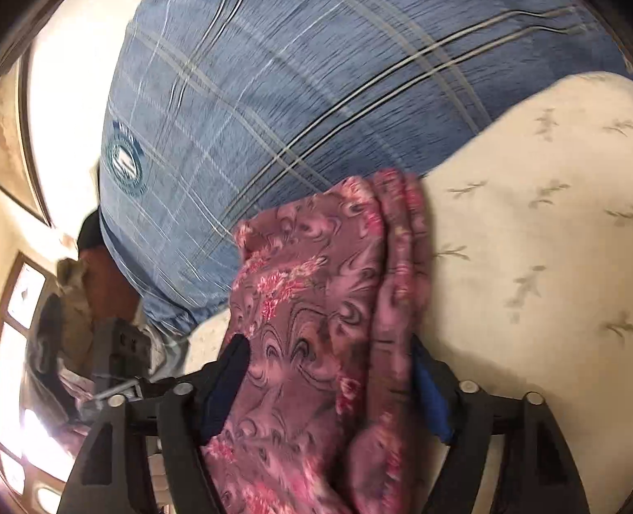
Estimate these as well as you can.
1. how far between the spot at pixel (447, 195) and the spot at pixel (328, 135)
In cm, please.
11.1 cm
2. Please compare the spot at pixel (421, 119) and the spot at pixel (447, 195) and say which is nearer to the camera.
the spot at pixel (447, 195)
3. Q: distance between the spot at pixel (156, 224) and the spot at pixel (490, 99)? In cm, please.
49.3 cm
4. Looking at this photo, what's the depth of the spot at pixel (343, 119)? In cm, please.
17.8 cm
